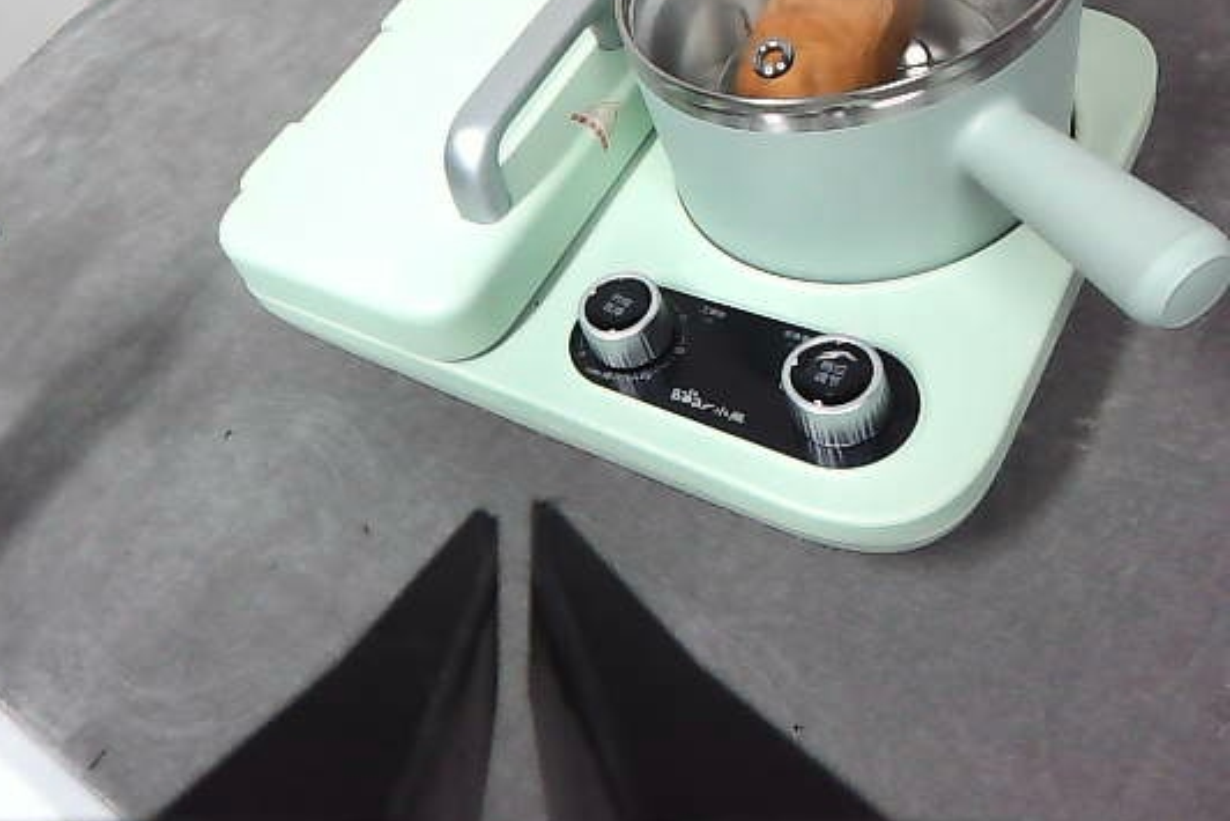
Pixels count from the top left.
(1) What depth does the camera see the orange-brown potato at, in mm? No need to be exact.
Solution: 361 mm
(2) How wide is the knob @ column 625, row 320, for grasping purposes, in mm? No need to be exact.
Solution: 32 mm
(3) Estimate the true distance between the knob @ column 625, row 320 and the orange-brown potato @ column 847, row 17. (in mm) No need to be exact.
Solution: 132 mm
